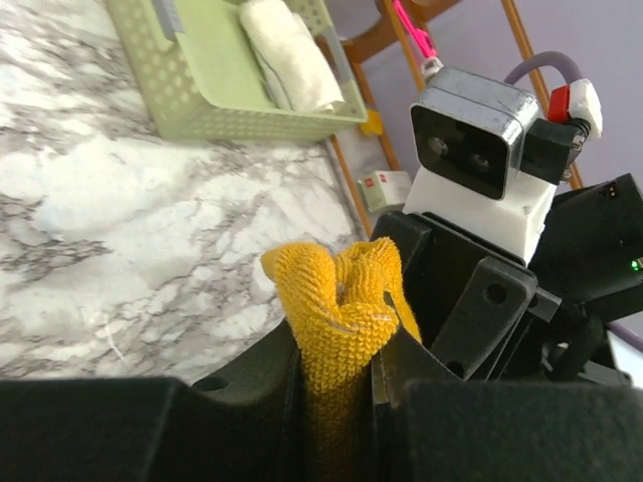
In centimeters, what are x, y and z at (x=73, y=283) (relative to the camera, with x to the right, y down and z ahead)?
(-17.6, 3.1, 32.8)

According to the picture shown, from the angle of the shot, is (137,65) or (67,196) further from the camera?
(137,65)

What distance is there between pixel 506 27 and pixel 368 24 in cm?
22.7

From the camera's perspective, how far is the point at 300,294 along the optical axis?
9.8 cm

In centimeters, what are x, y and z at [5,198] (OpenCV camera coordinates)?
(-21.1, -2.8, 31.3)

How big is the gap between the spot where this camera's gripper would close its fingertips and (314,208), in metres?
0.44

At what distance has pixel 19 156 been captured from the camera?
32.8 centimetres

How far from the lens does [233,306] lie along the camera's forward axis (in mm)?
429

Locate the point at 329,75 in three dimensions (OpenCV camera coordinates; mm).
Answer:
(11, -212, 564)

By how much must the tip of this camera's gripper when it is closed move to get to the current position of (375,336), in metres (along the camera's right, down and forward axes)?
(0.003, 0.000, -0.057)

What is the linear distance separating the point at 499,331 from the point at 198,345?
296 mm

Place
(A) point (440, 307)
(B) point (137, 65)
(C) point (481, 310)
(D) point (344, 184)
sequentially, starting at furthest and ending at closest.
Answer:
(D) point (344, 184) → (B) point (137, 65) → (A) point (440, 307) → (C) point (481, 310)

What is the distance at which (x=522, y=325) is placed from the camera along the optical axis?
0.573 feet

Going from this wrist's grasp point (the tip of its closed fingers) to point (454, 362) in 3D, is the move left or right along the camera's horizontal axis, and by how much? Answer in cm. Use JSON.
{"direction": "right", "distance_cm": 4.1}

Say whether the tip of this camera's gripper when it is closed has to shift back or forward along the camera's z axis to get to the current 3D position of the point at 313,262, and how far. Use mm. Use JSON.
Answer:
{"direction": "back", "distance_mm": 44}

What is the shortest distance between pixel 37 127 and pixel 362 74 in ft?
1.86

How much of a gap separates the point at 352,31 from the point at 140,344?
0.61 m

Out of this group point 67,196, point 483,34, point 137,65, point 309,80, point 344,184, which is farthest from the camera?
point 483,34

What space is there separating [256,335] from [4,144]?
0.825ft

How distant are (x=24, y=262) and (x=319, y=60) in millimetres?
404

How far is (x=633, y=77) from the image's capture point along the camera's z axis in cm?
59.9

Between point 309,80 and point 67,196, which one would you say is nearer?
point 67,196

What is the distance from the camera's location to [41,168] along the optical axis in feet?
1.11

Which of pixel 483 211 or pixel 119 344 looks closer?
pixel 483 211

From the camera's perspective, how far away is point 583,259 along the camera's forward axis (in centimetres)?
20.5

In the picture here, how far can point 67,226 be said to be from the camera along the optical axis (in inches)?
13.30

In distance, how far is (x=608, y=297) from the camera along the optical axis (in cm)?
22.0
